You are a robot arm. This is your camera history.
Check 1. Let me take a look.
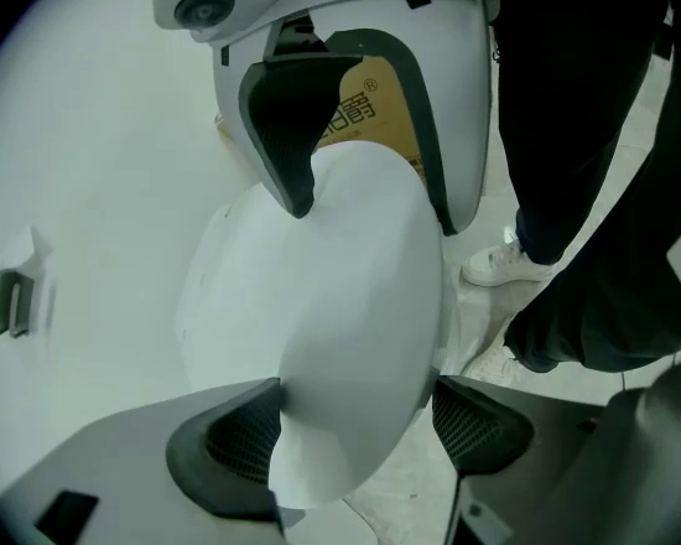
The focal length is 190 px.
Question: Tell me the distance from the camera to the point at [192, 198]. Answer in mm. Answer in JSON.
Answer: {"value_mm": 557}

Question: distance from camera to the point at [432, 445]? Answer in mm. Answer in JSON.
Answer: {"value_mm": 353}

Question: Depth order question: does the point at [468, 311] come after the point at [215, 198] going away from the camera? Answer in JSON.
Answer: {"value": false}

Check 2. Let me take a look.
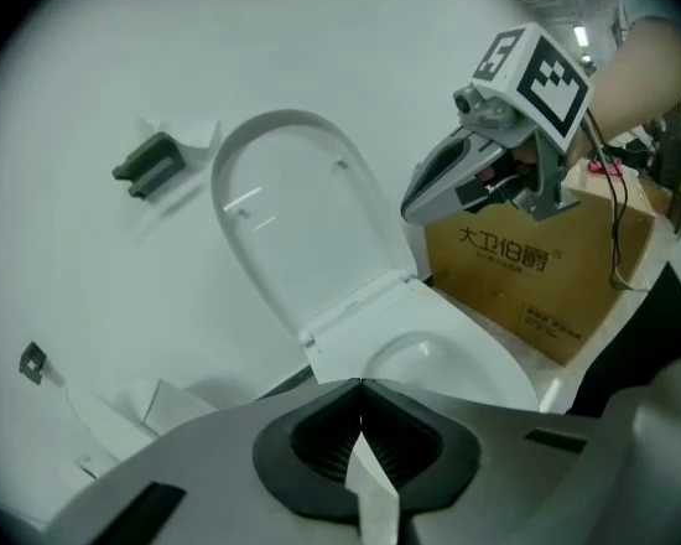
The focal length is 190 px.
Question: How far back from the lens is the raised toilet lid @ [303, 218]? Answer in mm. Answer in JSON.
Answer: {"value_mm": 432}

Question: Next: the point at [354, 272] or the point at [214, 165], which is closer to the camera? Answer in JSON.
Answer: {"value": "point at [214, 165]"}

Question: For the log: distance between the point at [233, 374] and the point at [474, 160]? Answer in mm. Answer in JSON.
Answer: {"value_mm": 960}

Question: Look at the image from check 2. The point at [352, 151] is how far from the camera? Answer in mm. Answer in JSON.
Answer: {"value_mm": 407}

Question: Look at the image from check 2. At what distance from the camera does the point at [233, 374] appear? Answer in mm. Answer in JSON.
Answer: {"value_mm": 691}

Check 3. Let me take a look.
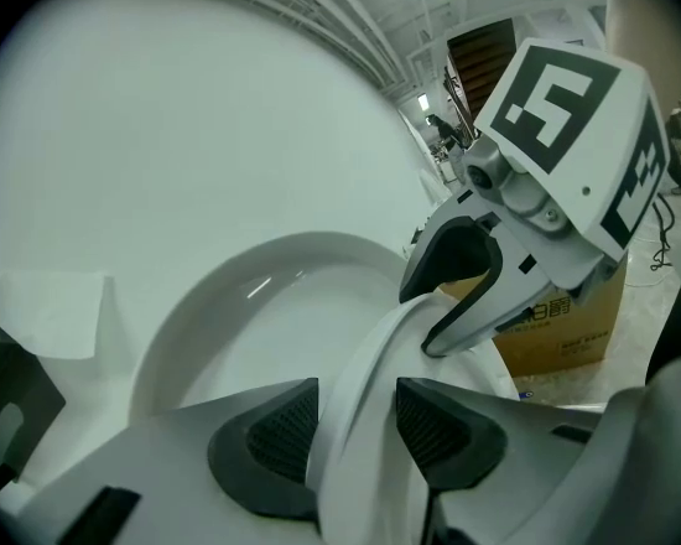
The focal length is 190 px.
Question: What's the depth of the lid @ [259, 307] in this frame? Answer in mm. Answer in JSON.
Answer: {"value_mm": 142}

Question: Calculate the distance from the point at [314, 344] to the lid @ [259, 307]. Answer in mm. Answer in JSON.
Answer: {"value_mm": 54}

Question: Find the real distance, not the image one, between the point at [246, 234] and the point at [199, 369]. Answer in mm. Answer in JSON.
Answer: {"value_mm": 252}

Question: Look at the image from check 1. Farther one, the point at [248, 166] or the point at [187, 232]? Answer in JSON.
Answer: {"value": "point at [248, 166]"}

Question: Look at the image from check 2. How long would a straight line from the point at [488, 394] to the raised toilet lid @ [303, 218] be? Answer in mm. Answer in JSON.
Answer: {"value_mm": 515}

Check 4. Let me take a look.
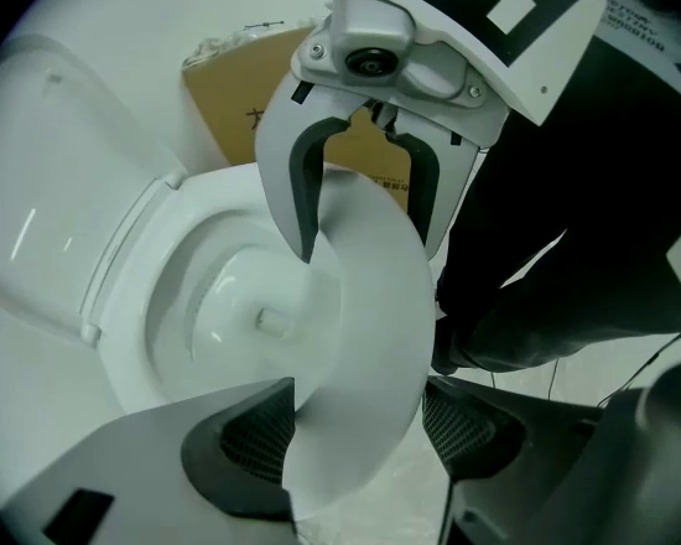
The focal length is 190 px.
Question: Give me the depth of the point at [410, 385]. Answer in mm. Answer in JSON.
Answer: {"value_mm": 71}

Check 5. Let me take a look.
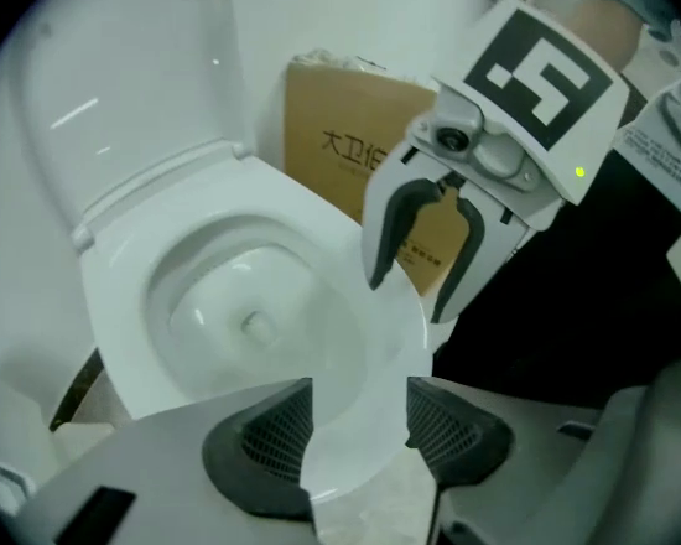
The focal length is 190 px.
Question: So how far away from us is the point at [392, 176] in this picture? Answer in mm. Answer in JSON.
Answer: {"value_mm": 125}

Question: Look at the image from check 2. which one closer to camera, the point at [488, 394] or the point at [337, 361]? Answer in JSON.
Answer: {"value": "point at [488, 394]"}

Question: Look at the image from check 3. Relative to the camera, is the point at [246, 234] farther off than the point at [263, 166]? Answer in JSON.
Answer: {"value": false}

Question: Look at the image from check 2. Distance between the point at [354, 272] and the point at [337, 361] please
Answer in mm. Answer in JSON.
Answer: {"value_mm": 236}

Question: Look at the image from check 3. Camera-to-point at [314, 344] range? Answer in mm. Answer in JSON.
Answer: {"value_mm": 151}

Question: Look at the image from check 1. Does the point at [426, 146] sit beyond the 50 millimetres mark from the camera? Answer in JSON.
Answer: {"value": true}

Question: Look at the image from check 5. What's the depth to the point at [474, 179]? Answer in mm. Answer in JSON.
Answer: {"value_mm": 93}

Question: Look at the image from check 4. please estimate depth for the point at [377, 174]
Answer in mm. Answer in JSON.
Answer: {"value_mm": 568}

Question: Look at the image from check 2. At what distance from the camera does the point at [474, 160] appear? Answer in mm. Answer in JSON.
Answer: {"value_mm": 104}

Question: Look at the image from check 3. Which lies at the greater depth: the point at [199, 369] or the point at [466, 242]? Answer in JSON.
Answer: {"value": "point at [466, 242]"}

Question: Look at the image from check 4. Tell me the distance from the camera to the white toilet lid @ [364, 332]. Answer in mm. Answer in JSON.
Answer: {"value_mm": 92}

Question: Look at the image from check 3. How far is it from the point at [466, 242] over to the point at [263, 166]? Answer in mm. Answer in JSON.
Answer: {"value_mm": 402}

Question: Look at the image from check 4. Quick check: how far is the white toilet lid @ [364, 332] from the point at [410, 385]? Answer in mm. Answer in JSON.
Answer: {"value_mm": 34}

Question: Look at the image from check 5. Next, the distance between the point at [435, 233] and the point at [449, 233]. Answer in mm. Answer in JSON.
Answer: {"value_mm": 44}

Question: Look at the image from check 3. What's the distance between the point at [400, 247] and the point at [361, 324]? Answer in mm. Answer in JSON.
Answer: {"value_mm": 678}

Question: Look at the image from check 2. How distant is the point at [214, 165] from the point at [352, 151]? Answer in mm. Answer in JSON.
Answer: {"value_mm": 300}

